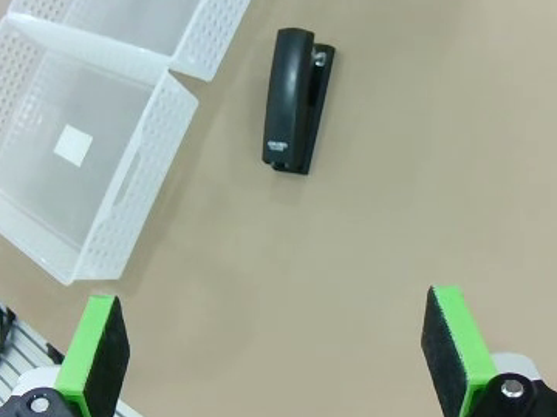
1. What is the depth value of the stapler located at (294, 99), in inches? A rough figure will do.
Depth: 18 in.
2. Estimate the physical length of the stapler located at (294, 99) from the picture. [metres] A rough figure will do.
I'd put the stapler located at (294, 99) at 0.11 m.
